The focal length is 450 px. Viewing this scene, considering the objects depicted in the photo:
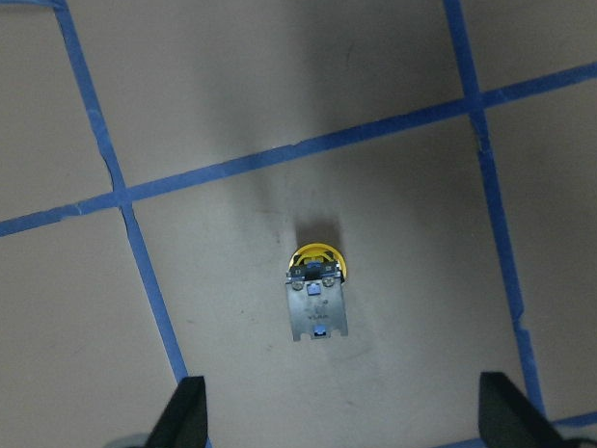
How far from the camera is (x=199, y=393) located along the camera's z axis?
137mm

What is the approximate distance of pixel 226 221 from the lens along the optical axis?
0.302m

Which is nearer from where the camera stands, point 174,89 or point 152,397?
point 174,89

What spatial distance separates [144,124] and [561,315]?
1.016 feet

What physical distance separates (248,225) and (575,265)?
0.222 meters

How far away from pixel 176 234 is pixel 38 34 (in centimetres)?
15.4

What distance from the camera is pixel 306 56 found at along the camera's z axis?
0.925ft

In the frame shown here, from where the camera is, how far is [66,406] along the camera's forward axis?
0.329 metres

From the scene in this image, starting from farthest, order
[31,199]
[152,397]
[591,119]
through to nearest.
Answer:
[152,397] > [31,199] > [591,119]

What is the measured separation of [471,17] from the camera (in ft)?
0.902

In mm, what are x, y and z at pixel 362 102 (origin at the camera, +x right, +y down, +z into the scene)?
(41, -78, 285)

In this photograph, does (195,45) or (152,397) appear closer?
(195,45)

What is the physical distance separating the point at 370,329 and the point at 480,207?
4.38 inches

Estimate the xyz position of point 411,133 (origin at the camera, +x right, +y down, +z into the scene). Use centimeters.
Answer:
(7.3, -5.8, 28.7)

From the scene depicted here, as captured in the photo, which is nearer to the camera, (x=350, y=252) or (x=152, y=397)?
(x=350, y=252)

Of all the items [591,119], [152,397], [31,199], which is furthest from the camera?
[152,397]

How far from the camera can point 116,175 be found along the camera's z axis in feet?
0.981

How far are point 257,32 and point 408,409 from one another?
10.93 inches

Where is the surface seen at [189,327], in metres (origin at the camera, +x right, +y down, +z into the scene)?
(-0.077, 0.073, 0.315)

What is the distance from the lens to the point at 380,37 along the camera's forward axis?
0.914 ft

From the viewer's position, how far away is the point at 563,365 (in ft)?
1.020

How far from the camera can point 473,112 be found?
0.930ft

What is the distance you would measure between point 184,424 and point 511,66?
274mm
